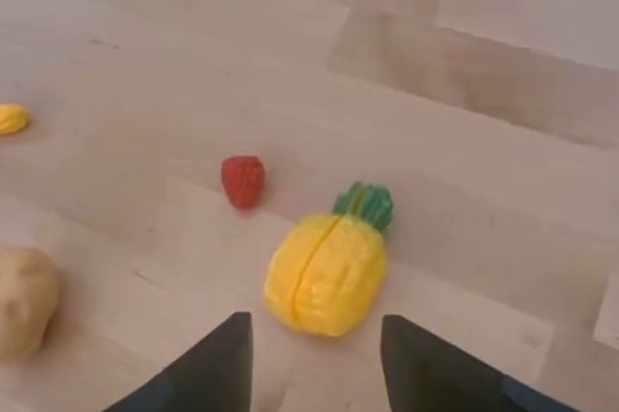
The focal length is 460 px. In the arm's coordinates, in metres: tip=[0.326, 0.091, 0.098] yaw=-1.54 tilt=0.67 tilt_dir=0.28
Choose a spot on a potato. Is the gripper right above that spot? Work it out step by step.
Potato: pixel (10, 299)
Going straight down, the gripper lands at: (349, 357)
Gap right in the picture ≈ -0.156 m
Gap up in the picture ≈ 0.027 m
Picture right, in the arm's axes = (cos(yaw), sin(yaw)) = (cos(-1.54), sin(-1.54)) = (0.031, -1.000)
Picture up, in the arm's axes = (-sin(yaw), cos(yaw)) = (1.000, 0.031)
Move = gap right × picture right + gap up × picture up = -0.156 × (0.031, -1.000) + 0.027 × (1.000, 0.031) = (0.022, 0.157) m
Goal = tip + move = (0.326, 0.091) + (0.022, 0.157) = (0.348, 0.248) m
Length of the move = √(0.022² + 0.157²) = 0.159 m
Lined up (within 0.02 m)? 0.159 ≥ 0.02, so no
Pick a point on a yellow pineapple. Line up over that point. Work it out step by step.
Yellow pineapple: pixel (323, 271)
Going straight down, the gripper lands at: (349, 357)
Gap right in the picture ≈ -0.007 m
Gap up in the picture ≈ 0.032 m
Picture right, in the arm's axes = (cos(yaw), sin(yaw)) = (cos(-1.54), sin(-1.54)) = (0.031, -1.000)
Picture up, in the arm's axes = (-sin(yaw), cos(yaw)) = (1.000, 0.031)
Move = gap right × picture right + gap up × picture up = -0.007 × (0.031, -1.000) + 0.032 × (1.000, 0.031) = (0.032, 0.008) m
Goal = tip + move = (0.326, 0.091) + (0.032, 0.008) = (0.358, 0.099) m
Length of the move = √(0.032² + 0.008²) = 0.033 m
Lined up to begin with (within 0.02 m)? 0.033 ≥ 0.02, so no
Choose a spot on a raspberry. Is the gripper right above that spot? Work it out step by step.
Raspberry: pixel (241, 179)
Going straight down, the gripper lands at: (349, 357)
Gap right in the picture ≈ -0.050 m
Gap up in the picture ≈ 0.089 m
Picture right, in the arm's axes = (cos(yaw), sin(yaw)) = (cos(-1.54), sin(-1.54)) = (0.031, -1.000)
Picture up, in the arm's axes = (-sin(yaw), cos(yaw)) = (1.000, 0.031)
Move = gap right × picture right + gap up × picture up = -0.050 × (0.031, -1.000) + 0.089 × (1.000, 0.031) = (0.087, 0.053) m
Goal = tip + move = (0.326, 0.091) + (0.087, 0.053) = (0.413, 0.144) m
Length of the move = √(0.087² + 0.053²) = 0.102 m
Lined up (within 0.02 m)? 0.102 ≥ 0.02, so no
